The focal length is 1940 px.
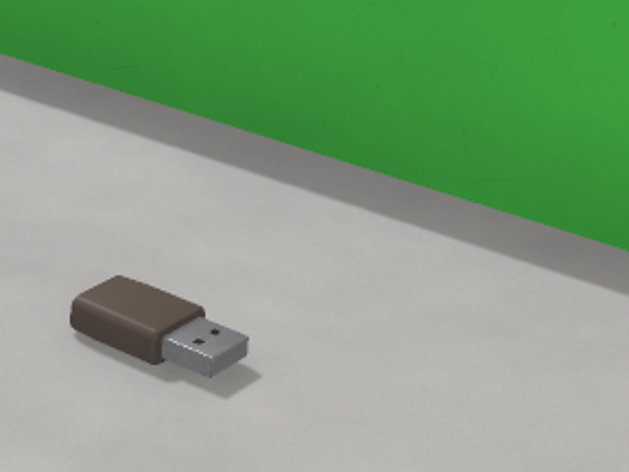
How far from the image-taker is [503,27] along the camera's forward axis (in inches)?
17.14

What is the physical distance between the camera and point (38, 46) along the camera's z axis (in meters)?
0.509

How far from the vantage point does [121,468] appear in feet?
1.106

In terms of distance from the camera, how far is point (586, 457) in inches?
13.99

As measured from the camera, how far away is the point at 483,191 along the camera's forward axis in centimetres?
45.1
